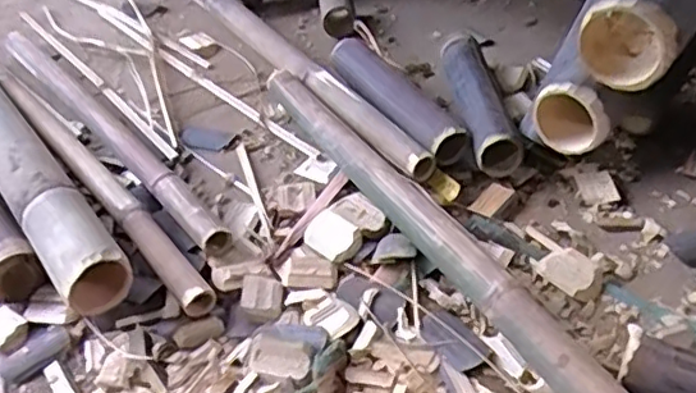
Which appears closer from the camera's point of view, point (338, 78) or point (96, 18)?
point (338, 78)

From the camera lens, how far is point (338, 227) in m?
0.773

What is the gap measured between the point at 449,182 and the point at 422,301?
170 millimetres

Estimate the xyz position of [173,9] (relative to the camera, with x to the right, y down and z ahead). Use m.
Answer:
(-0.293, -0.314, 1.207)

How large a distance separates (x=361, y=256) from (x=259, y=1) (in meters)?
0.589

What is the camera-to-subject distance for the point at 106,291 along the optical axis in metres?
0.697

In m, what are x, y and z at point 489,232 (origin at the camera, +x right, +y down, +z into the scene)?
(0.152, 0.039, 0.769)

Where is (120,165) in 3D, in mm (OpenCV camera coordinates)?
(-284, -38, 901)

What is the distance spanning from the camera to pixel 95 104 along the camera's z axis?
98.9 cm

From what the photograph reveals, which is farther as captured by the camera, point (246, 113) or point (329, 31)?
point (329, 31)

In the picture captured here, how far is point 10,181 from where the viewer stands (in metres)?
0.784

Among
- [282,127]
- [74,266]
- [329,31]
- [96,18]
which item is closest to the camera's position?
[74,266]

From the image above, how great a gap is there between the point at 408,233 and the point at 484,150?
0.150 m

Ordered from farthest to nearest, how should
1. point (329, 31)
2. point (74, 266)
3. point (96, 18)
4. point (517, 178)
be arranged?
point (96, 18)
point (329, 31)
point (517, 178)
point (74, 266)

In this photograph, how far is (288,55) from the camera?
1.008 meters

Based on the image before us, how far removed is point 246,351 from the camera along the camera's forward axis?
676 mm

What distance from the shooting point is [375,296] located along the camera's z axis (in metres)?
0.709

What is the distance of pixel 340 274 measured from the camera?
73.8cm

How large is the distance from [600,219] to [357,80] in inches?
14.02

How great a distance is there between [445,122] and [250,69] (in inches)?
13.57

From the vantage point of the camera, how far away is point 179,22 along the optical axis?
3.883 ft

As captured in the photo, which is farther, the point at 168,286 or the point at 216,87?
the point at 216,87

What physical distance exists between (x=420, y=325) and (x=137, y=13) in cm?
78.6
